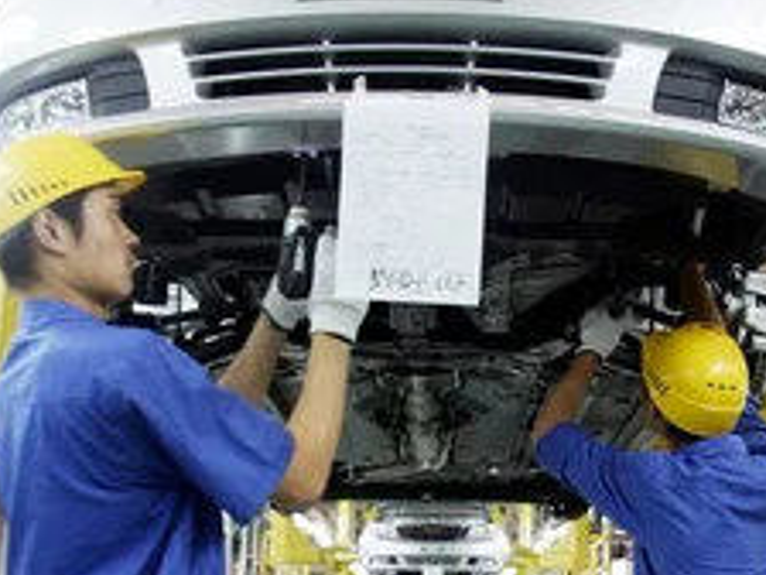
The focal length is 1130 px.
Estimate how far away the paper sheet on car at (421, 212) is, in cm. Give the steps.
Edge pixels: (414, 94), (414, 306)
True size: about 31.6 cm
Size in pixels = 306 - 94 = 212 px
Distance from the camera = focal length * true size / size in pixels = 1130 * 31.6 / 212 = 168.4 cm
